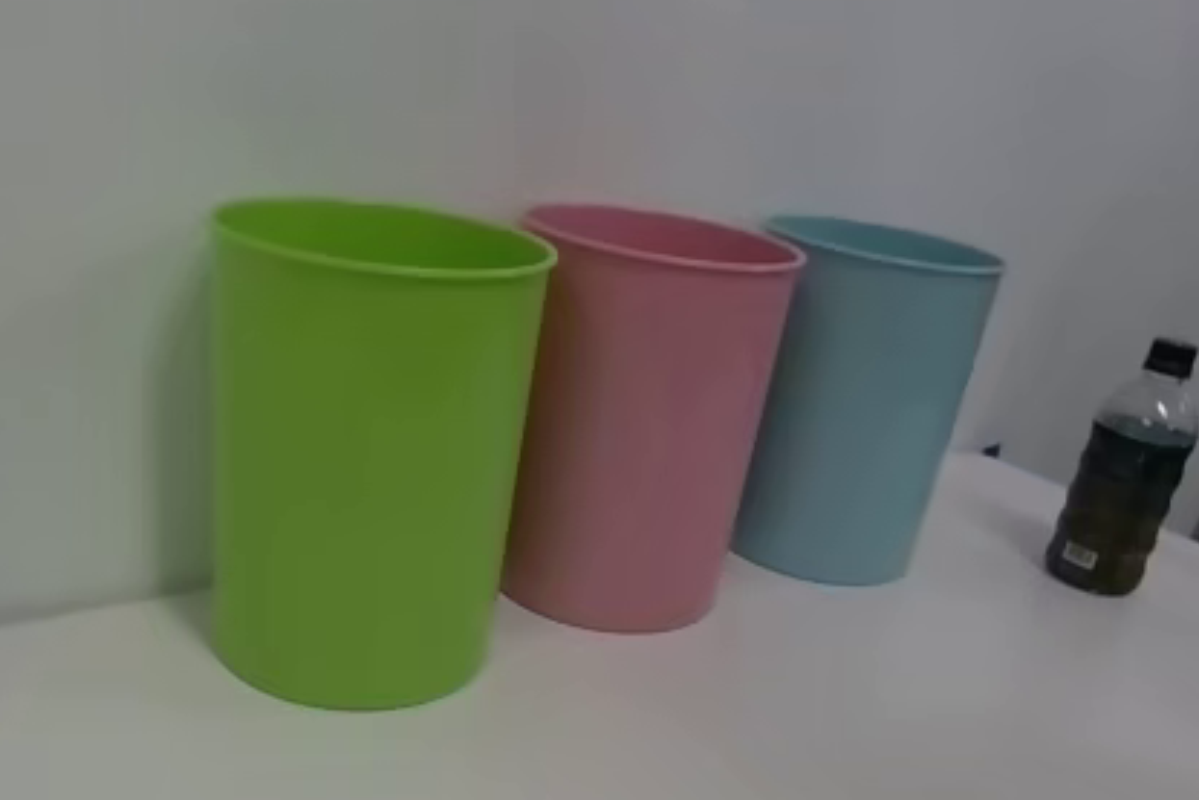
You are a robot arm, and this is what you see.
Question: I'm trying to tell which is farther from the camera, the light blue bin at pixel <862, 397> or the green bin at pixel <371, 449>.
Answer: the light blue bin

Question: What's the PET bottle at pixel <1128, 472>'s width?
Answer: 6.4 cm, roughly.

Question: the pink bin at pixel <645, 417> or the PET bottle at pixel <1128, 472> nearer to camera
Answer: The nearer one is the pink bin.

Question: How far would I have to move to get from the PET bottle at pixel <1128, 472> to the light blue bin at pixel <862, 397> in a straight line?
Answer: approx 21.3 cm

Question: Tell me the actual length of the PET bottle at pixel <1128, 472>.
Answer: Looks like 18.1 cm.

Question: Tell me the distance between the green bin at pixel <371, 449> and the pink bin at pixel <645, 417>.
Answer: Around 15.9 cm.

